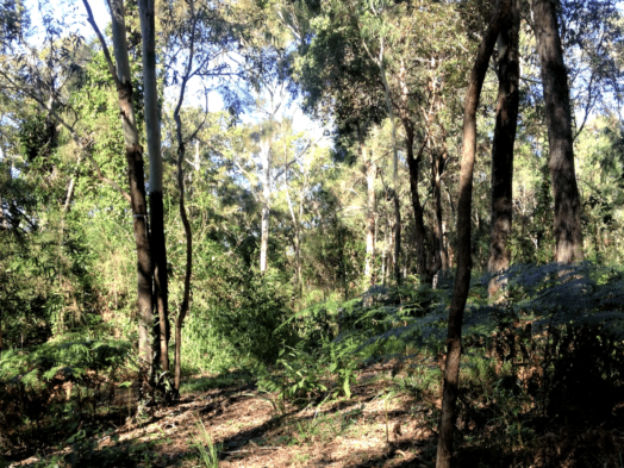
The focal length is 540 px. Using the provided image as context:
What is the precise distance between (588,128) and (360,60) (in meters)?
21.5

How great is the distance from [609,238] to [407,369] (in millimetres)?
26874

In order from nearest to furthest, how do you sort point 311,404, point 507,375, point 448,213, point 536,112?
point 507,375 < point 311,404 < point 536,112 < point 448,213

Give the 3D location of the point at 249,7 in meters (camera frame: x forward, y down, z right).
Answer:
(16.72, -7.07, -1.96)

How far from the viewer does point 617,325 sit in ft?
10.5

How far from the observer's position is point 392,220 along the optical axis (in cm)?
3299

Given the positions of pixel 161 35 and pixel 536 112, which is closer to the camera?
pixel 161 35

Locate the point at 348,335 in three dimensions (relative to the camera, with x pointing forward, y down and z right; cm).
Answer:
(483, 90, 32)

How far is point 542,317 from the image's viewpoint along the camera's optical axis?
12.8 ft

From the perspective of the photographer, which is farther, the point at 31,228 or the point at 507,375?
the point at 31,228

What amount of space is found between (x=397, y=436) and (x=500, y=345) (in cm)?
101

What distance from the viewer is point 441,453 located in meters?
2.58

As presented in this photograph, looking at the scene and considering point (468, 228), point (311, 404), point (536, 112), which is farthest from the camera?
point (536, 112)

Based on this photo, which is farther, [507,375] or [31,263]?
[31,263]

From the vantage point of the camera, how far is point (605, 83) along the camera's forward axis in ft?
62.5

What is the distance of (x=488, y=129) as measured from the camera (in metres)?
24.0

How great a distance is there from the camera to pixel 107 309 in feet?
36.2

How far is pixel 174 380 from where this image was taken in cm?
645

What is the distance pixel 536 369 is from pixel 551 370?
0.39 ft

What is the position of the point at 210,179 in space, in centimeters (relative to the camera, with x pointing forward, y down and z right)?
(2231, -229, -427)

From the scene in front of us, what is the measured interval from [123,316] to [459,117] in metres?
11.9

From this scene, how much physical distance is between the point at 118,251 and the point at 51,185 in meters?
4.06

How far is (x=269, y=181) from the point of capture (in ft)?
101
